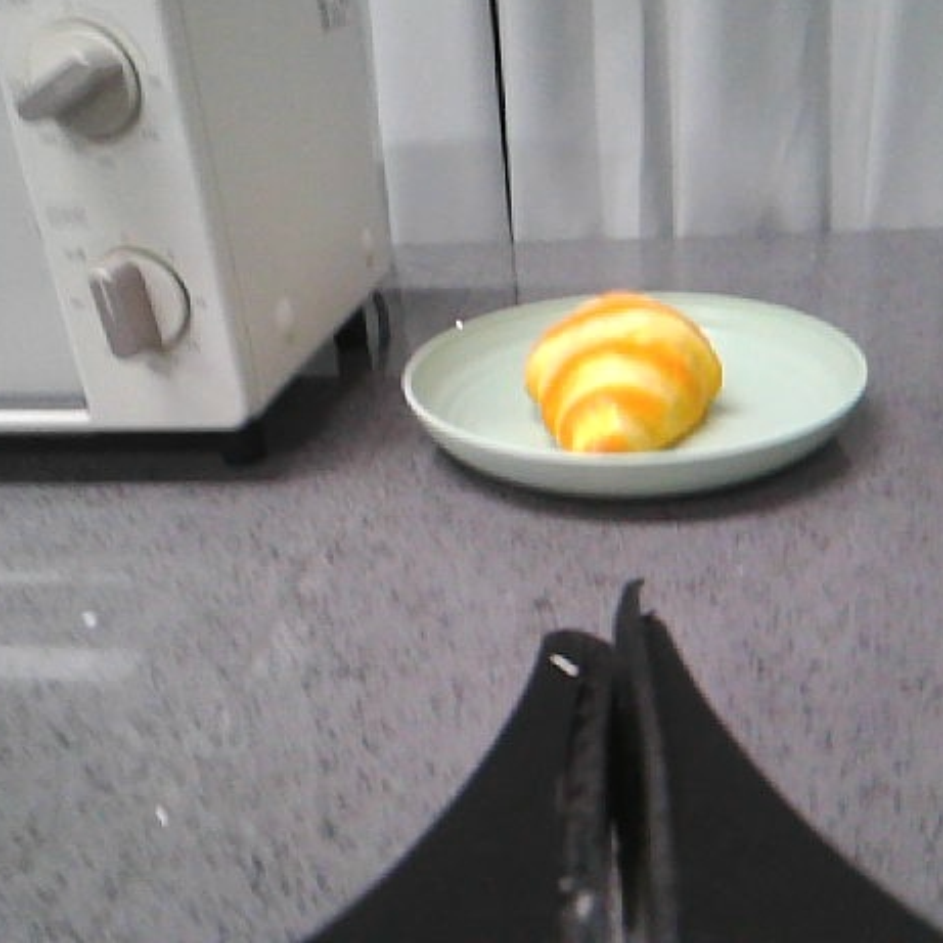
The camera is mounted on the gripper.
is the plate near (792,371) on the gripper's right side
(yes/no)
Answer:
Yes
Tell me the sideways distance I'd have to cover to line up with the bread. Measure in centimeters.
Answer:
Right: 0.9 cm
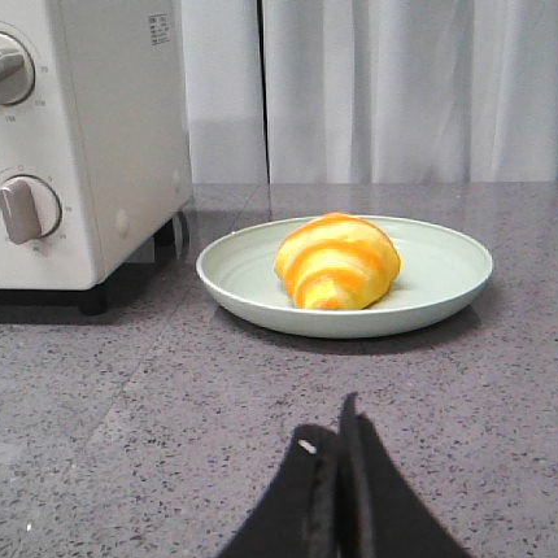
is the plate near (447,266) on the gripper's right side
(yes/no)
Answer:
Yes
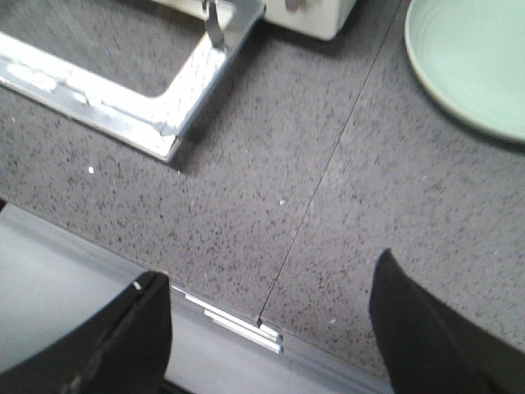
is the plate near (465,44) on the gripper's right side
(yes/no)
Answer:
Yes
